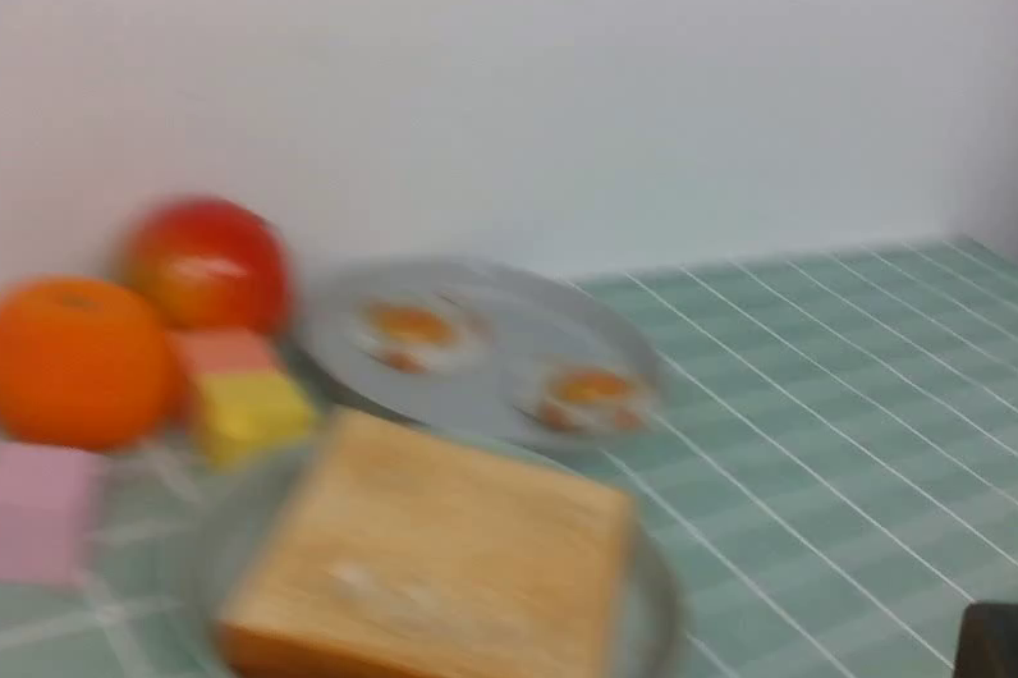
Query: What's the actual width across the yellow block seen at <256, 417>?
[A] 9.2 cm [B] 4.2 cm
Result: [B]
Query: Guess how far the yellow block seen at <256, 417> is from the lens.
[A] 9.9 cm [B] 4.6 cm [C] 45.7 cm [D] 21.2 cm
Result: [C]
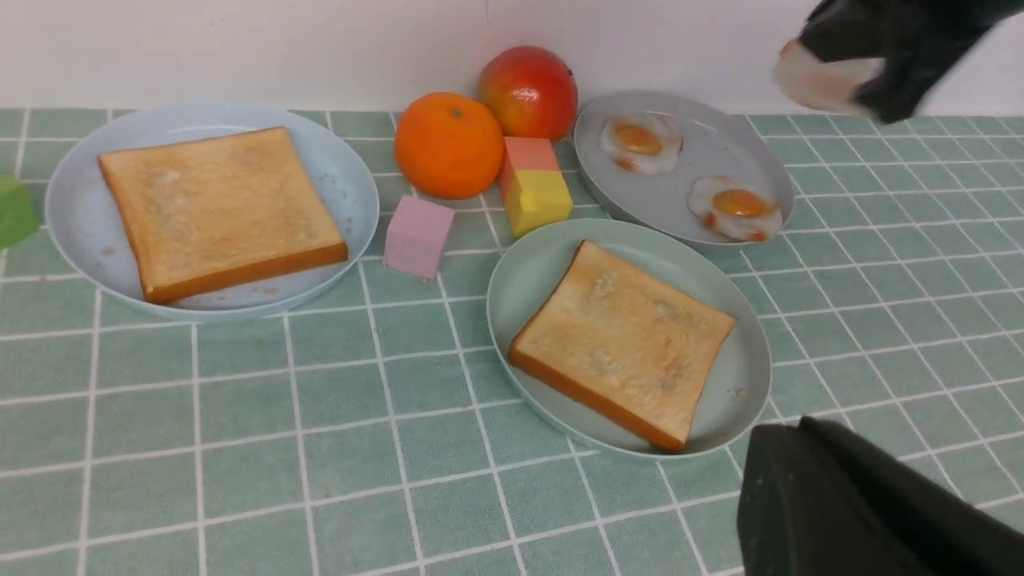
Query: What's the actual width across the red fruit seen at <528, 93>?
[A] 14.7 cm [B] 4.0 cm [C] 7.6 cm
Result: [C]
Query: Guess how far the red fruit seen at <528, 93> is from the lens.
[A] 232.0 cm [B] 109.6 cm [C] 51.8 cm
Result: [C]
